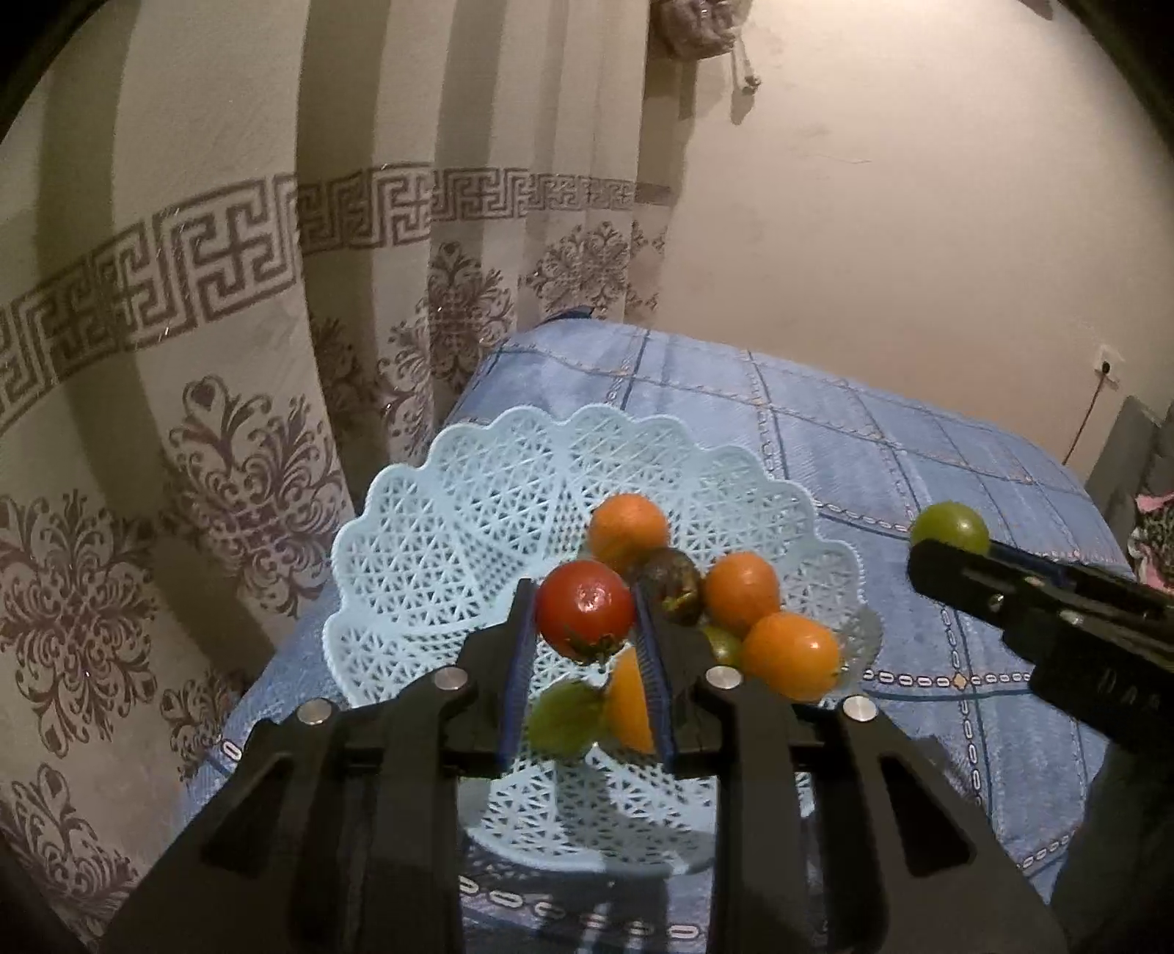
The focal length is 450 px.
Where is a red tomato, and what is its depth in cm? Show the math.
Pixel: (585, 610)
Edges: (548, 574), (620, 647)
Size in pixels = √((620 - 548)² + (647 - 574)²) = 103 px
True size ≈ 2.6 cm
Distance from the camera = focal length · true size / size in pixels = 450 · 2.6 / 103 = 11.4 cm
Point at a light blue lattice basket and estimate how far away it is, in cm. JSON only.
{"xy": [470, 529], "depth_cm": 21.2}
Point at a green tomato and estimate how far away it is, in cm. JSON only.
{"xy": [951, 525], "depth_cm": 11.1}
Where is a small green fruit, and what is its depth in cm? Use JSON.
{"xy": [566, 716], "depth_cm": 14.1}
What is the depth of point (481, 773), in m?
0.065
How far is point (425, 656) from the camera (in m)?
0.159
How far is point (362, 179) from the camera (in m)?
0.184
